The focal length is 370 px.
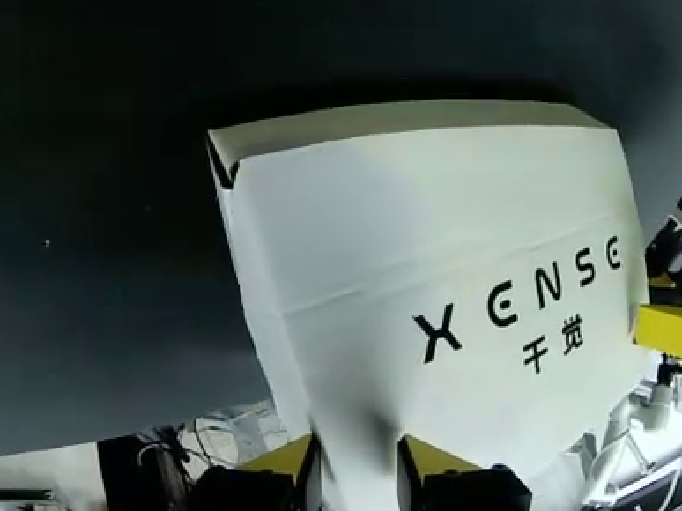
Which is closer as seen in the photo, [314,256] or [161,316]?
[314,256]

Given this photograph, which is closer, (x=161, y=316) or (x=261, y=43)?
(x=261, y=43)

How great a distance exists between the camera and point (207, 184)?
13.6 cm

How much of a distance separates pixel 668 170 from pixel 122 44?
1.713 feet

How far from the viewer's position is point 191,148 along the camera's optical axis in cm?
12.3

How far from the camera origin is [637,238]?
155 millimetres

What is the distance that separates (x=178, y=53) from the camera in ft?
0.32

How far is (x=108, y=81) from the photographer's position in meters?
0.09

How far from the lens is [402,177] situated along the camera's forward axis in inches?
4.13

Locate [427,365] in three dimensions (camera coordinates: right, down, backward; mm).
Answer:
(27, 34, -110)

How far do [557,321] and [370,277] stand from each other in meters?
0.09

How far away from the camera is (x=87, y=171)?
108 millimetres

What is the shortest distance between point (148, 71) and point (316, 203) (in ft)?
0.24

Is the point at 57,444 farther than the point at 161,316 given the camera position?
Yes

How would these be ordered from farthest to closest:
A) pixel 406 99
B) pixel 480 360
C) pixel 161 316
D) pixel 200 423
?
pixel 200 423, pixel 161 316, pixel 406 99, pixel 480 360

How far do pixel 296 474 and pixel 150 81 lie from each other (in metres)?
0.12

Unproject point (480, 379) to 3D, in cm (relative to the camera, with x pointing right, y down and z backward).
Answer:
(4.8, 4.2, -11.7)

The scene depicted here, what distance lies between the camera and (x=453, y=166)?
0.11 metres

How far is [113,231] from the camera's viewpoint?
128 mm

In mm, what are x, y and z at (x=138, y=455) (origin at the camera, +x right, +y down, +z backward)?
(-794, 733, -1120)

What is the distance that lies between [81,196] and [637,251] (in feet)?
0.85

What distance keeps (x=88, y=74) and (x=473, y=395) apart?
0.550 feet

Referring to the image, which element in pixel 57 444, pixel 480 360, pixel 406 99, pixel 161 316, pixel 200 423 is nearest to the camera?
pixel 480 360
